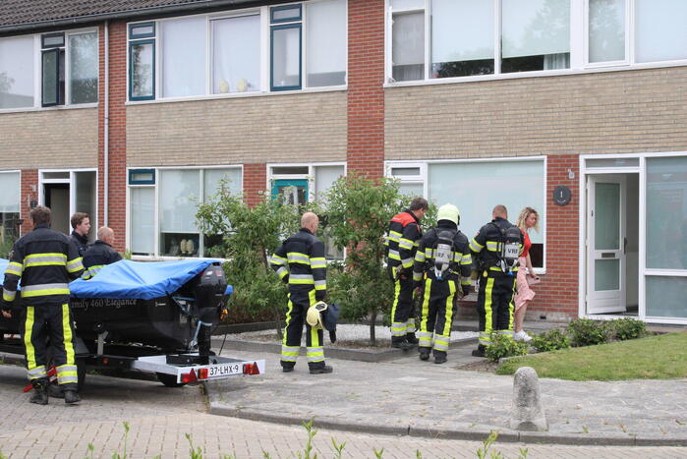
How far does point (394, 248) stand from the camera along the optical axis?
12414mm

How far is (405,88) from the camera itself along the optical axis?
17.3 metres

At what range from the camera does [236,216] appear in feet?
44.8

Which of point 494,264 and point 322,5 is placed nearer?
point 494,264

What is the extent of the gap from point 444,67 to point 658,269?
507cm

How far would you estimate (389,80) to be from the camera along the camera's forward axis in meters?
17.5

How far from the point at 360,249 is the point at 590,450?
595cm

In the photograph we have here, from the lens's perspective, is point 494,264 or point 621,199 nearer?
point 494,264

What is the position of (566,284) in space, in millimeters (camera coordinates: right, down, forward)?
(3602, 889, 15688)

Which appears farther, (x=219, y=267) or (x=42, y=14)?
(x=42, y=14)

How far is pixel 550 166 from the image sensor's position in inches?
624

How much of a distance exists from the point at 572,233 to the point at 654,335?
234cm

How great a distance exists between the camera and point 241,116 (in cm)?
1917

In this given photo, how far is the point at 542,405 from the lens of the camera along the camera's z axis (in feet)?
26.9

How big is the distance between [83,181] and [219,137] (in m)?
4.05

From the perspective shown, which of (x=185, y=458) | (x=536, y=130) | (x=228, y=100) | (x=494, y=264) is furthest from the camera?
(x=228, y=100)

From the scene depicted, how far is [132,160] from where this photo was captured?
20688 millimetres

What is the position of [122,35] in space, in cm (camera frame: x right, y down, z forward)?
(-473, -414, 2078)

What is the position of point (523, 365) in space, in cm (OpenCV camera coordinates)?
(203, 153, 1098)

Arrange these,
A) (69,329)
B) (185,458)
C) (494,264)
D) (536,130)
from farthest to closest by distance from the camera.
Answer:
(536,130) → (494,264) → (69,329) → (185,458)

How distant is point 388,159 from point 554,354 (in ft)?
22.4

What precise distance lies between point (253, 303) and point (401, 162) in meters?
4.94

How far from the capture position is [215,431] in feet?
27.2
